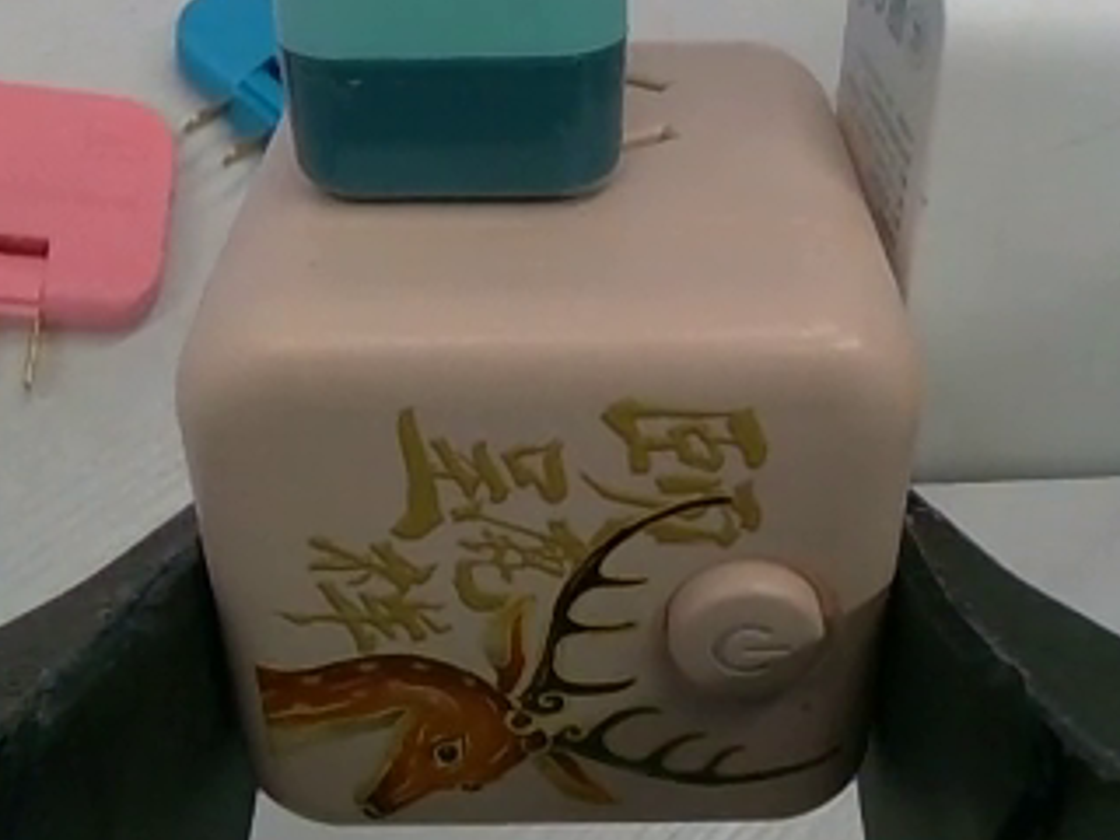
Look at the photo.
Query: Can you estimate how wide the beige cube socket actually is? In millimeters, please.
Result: 54 mm
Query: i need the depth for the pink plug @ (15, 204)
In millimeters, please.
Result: 314 mm
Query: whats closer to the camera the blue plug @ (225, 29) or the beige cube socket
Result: The beige cube socket
